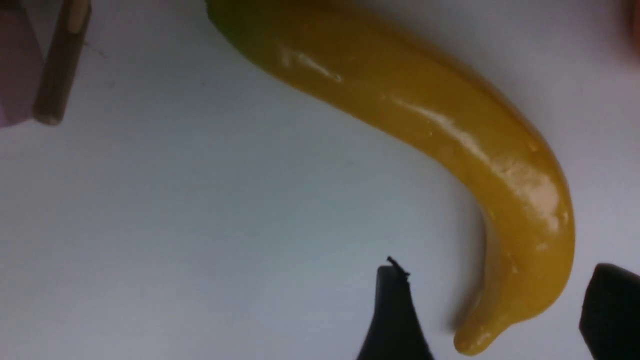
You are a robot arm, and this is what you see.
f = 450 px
Camera distance of the yellow banana at (425, 115)? Measure in cm. No need to be exact. approximately 16cm
I need to know if pixel (372, 55) is closer than 7cm to the camera. no
Next: pixel (590, 125) or pixel (214, 32), which is closer to the camera? pixel (214, 32)
How far is it from pixel (125, 318) over to the yellow banana at (425, 115)? Measure in cm. No need to be exact. approximately 15cm
How far does the camera sit from pixel (183, 217)? Measure in cm. No need to be exact. approximately 19cm
please estimate depth for pixel (125, 318)
Measure in cm. No need to be exact. approximately 20cm
Camera-to-pixel (84, 111) range? Measure in cm. No need to be exact. approximately 17cm
How far from the camera would you say pixel (262, 209) is? Measure in cm. No need to be exact. approximately 19cm
